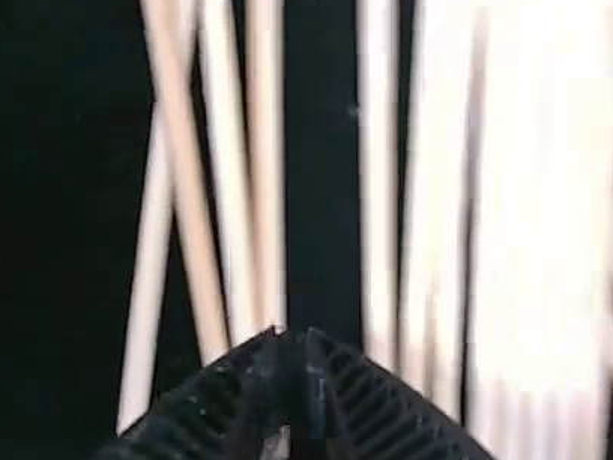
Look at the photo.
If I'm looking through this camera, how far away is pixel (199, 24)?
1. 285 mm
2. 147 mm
2
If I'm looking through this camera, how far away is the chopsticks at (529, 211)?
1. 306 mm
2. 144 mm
2
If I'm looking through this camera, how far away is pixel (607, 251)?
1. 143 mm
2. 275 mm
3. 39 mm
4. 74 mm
1
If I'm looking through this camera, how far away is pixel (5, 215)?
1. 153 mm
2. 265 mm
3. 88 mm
1
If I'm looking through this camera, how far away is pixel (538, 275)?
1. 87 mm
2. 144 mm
2
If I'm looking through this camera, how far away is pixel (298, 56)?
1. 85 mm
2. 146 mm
2
